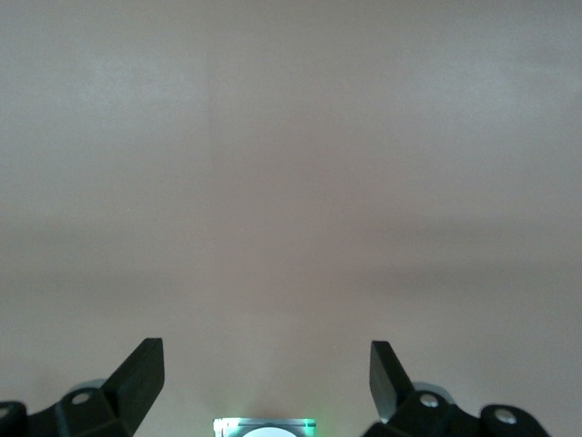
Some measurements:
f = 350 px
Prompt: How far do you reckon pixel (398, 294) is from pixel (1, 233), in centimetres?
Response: Roughly 68.2 centimetres in a straight line.

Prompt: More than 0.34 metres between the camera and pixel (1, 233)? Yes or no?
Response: Yes

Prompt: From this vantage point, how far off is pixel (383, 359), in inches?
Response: I'd estimate 5.1 inches.

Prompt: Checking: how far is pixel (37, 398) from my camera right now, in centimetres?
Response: I'd estimate 66.0 centimetres.

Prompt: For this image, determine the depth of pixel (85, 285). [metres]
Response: About 0.607 metres from the camera.

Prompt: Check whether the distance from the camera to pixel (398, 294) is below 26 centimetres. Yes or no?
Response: No

